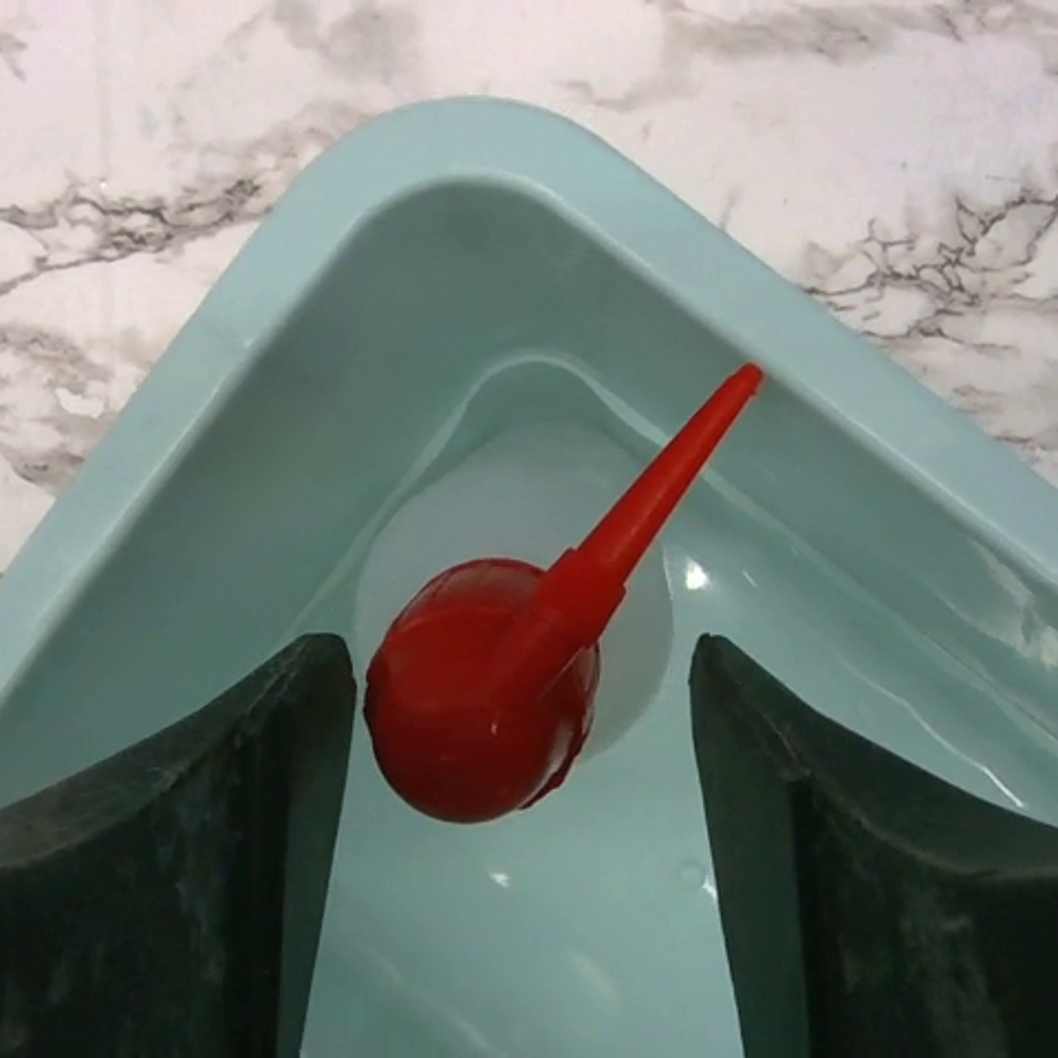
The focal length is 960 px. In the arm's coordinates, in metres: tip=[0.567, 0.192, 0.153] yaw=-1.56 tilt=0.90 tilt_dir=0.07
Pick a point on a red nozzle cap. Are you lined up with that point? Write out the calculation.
Red nozzle cap: pixel (483, 691)
Spot straight below the gripper: (518, 655)
Offset right in the picture ≈ -0.002 m
Offset up in the picture ≈ -0.002 m
Picture right, in the arm's axes = (cos(yaw), sin(yaw)) = (cos(-1.56), sin(-1.56)) = (0.011, -1.000)
Picture up, in the arm's axes = (-sin(yaw), cos(yaw)) = (1.000, 0.011)
Move = offset right * picture right + offset up * picture up = -0.002 * (0.011, -1.000) + (-0.002) * (1.000, 0.011) = (-0.002, 0.002) m
Target = tip + move = (0.567, 0.192) + (-0.002, 0.002) = (0.565, 0.194) m
Distance to move = sqrt((-0.002)^2 + 0.002^2) = 0.003 m
Lined up (within 0.02 m)? 0.003 < 0.02, so yes
